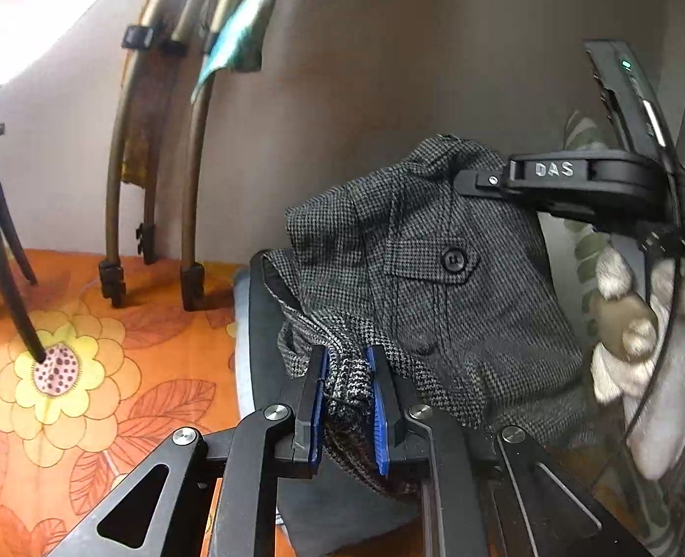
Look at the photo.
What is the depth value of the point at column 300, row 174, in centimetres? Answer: about 33.5 centimetres
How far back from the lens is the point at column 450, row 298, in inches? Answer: about 7.3 inches
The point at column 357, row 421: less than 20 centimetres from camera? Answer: yes
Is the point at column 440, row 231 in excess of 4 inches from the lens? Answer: yes
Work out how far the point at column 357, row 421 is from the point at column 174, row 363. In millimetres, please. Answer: about 201 millimetres
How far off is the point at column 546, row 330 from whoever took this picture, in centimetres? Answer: about 15.8 centimetres
